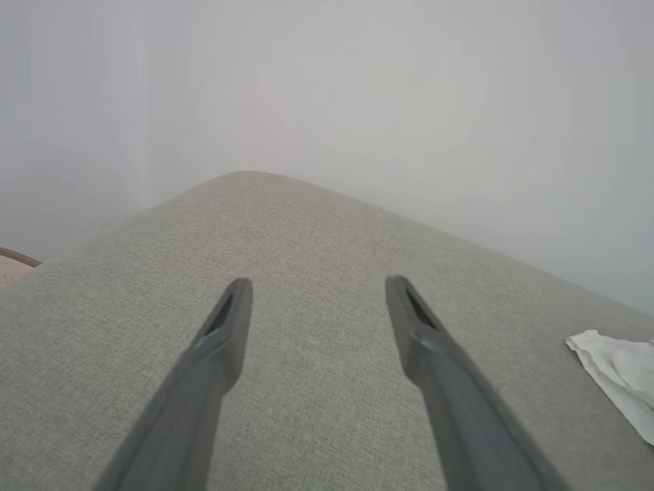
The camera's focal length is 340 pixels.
point [463, 366] range from camera (mm) = 67
3D distance between point [100, 169] and point [463, 366] (mm) = 725
point [351, 89] camera depth (mm) = 503
larger camera distance point [131, 371] or point [335, 125] = point [335, 125]
